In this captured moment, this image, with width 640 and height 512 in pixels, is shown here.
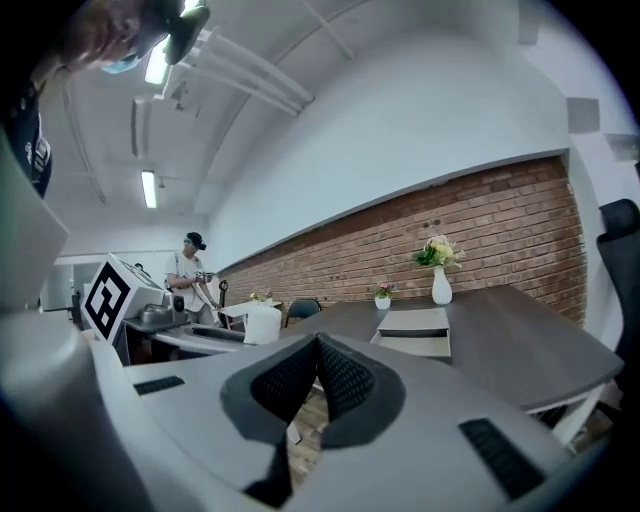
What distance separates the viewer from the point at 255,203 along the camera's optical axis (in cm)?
177.0

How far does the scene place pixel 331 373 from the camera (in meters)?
0.084

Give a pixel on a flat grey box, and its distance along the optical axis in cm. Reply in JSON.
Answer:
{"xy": [416, 331], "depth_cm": 40.4}

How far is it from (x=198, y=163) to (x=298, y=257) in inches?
94.17

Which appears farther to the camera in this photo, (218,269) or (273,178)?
(218,269)

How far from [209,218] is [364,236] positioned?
3.939 m

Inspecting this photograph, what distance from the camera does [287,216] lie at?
138.9 cm

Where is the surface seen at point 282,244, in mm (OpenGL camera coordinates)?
(-411, 141, -1645)

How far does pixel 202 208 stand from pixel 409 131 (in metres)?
4.155

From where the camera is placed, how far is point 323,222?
3.857 ft

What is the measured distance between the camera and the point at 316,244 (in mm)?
1342

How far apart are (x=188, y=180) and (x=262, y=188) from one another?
1.944 meters

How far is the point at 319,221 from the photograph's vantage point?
1154 mm

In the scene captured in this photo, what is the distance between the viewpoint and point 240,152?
1.896 meters

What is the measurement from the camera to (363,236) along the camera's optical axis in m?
1.065

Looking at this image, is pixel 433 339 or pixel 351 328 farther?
pixel 351 328

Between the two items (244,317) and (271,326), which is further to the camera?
(244,317)

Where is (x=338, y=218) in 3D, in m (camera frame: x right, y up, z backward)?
(0.143, 0.294, -1.123)
